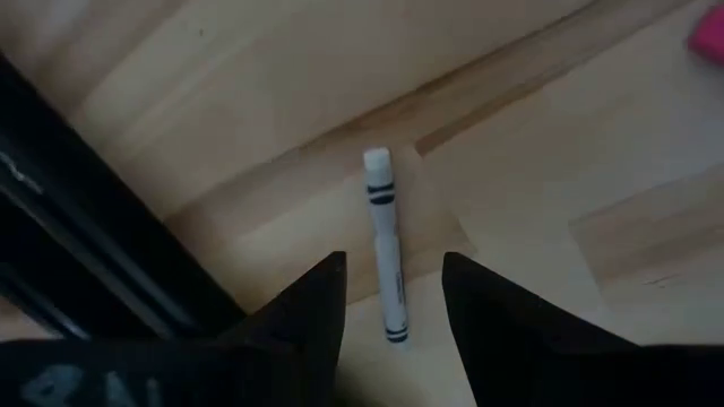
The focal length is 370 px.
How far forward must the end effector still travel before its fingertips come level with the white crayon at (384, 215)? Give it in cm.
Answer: about 2.0cm
